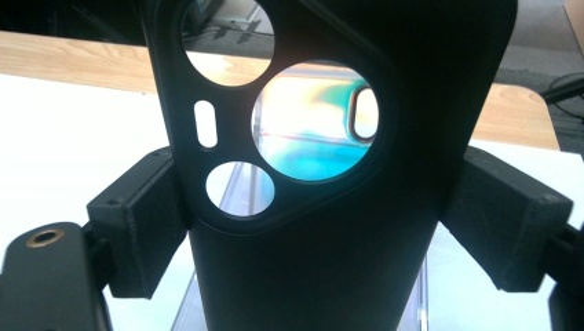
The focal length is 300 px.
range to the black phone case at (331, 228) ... 8.6 centimeters
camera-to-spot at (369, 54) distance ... 6.8 centimeters
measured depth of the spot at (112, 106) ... 30.6 centimeters
